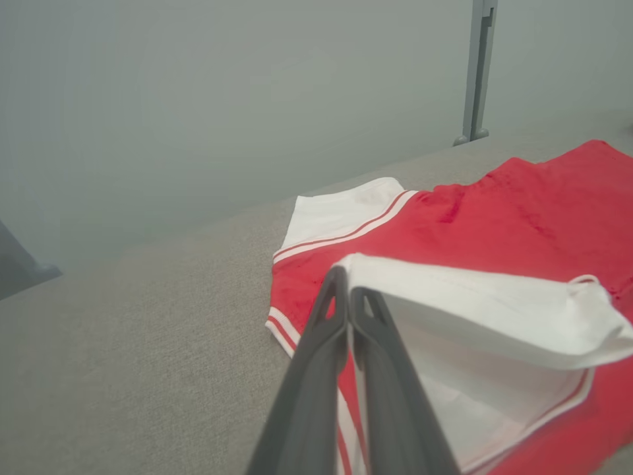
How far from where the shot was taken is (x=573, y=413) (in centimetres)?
14.3

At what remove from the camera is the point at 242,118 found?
62.2 cm

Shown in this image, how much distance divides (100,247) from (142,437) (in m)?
0.579

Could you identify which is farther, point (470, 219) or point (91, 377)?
point (470, 219)

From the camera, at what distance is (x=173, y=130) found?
0.597 m

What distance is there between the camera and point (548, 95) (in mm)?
801

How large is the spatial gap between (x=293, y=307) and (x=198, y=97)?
491 mm

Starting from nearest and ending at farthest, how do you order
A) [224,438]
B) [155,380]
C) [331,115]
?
[224,438] < [155,380] < [331,115]

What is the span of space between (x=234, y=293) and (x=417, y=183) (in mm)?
232

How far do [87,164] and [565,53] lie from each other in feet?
3.526

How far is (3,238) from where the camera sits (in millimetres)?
608

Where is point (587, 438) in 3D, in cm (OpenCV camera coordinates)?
(13.1, 9.8, 13.5)

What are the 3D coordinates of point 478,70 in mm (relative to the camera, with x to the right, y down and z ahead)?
(367, -381, 711)

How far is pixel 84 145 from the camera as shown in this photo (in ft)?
1.873

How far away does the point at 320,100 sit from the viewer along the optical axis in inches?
25.38

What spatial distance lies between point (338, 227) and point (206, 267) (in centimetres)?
12.8

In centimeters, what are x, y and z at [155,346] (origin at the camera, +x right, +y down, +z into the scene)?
(-11.5, 7.8, 24.3)

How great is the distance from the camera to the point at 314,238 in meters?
0.302

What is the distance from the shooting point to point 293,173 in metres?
0.706

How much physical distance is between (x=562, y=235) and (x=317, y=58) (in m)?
0.526

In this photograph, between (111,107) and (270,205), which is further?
(111,107)

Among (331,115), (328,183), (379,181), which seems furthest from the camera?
(328,183)

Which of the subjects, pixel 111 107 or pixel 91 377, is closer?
pixel 91 377
